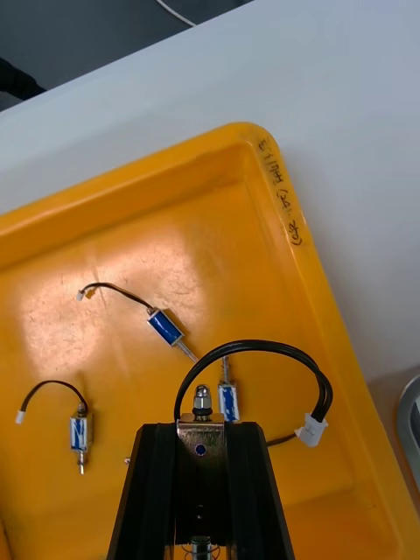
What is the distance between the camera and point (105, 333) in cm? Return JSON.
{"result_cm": 30.0}
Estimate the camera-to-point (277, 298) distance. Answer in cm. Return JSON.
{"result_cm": 28.5}
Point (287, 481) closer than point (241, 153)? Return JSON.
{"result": false}
